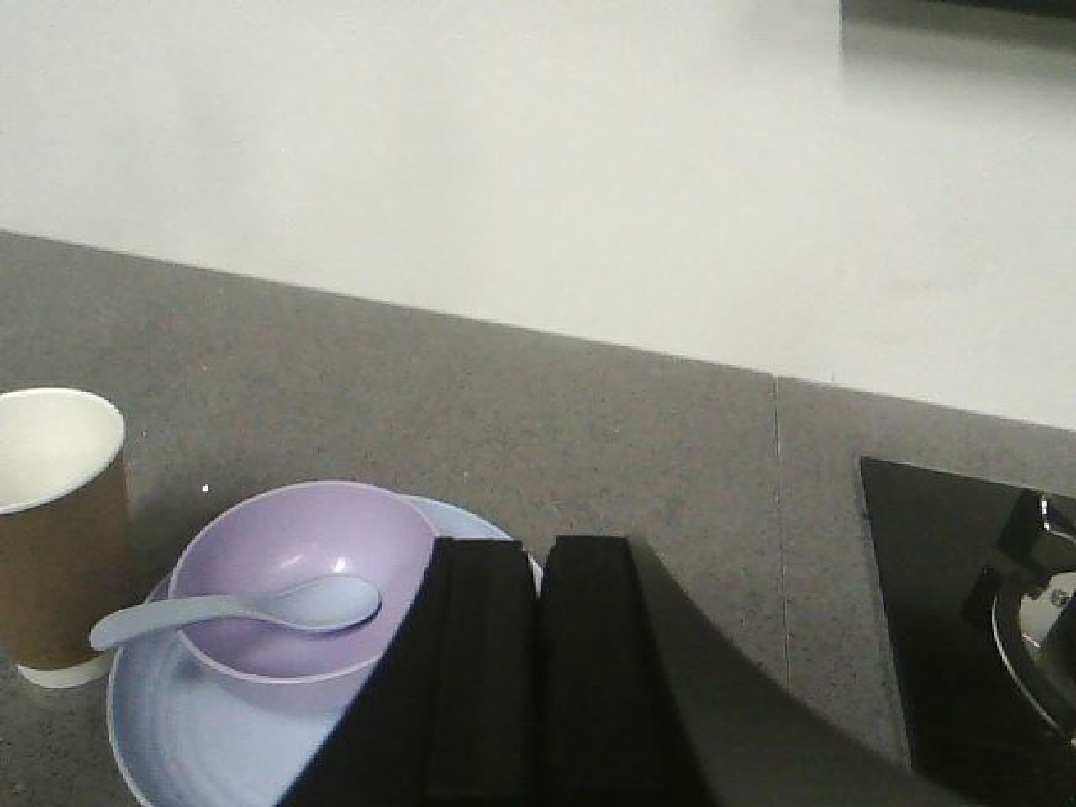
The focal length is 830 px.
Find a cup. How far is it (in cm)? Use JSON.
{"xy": [64, 555], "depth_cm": 37.1}
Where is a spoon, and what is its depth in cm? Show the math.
Position in the image: (323, 604)
Edges: (89, 639), (379, 596)
Size in pixels = √((379 − 89)² + (639 − 596)²) = 293 px
True size ≈ 14.7 cm
Distance = focal length × true size ÷ size in pixels = 830 × 14.7 ÷ 293 = 41.6 cm
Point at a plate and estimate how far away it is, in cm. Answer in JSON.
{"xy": [192, 747], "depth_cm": 39.0}
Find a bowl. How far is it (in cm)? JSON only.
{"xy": [305, 530], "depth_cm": 46.9}
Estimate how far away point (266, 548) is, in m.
0.460
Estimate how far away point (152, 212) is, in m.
0.775
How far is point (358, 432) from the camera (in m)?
0.606
